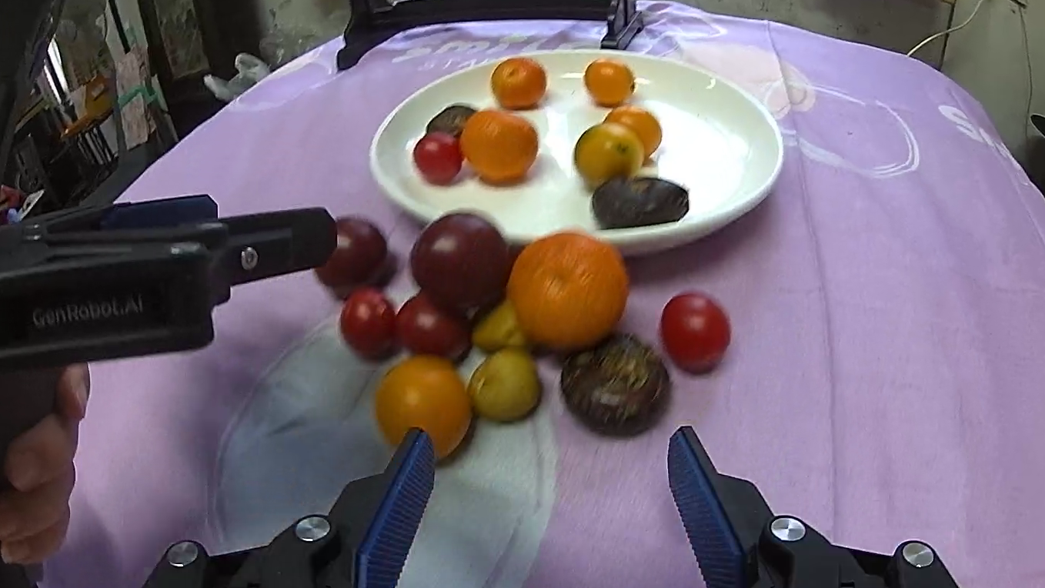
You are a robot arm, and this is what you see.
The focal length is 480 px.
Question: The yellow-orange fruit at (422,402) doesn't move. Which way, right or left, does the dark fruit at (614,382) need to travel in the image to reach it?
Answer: left

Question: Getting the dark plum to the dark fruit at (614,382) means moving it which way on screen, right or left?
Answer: right

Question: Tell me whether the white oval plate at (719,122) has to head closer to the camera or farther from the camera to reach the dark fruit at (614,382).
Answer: closer

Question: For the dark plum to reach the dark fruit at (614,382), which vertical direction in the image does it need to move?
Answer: down

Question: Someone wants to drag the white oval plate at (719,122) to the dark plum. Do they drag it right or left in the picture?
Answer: left

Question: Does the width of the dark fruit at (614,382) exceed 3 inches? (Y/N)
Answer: N.

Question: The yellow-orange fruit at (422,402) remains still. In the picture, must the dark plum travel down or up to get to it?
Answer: down

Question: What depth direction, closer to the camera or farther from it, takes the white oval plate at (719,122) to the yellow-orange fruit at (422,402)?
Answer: closer

